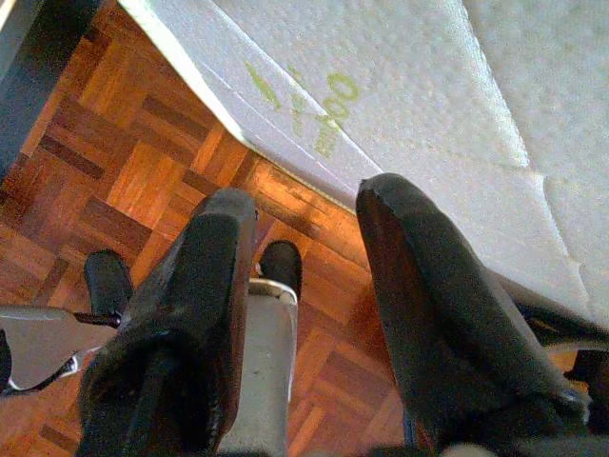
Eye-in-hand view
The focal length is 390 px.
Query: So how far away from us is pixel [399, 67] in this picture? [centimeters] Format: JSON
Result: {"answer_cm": 12.2}
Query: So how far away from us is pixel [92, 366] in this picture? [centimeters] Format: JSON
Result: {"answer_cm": 6.4}
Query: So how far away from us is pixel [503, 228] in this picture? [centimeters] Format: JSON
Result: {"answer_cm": 21.6}
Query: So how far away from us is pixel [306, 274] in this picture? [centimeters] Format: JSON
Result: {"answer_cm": 69.3}
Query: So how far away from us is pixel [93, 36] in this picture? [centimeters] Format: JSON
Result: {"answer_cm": 67.4}
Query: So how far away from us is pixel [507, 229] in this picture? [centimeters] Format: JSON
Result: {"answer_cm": 21.7}
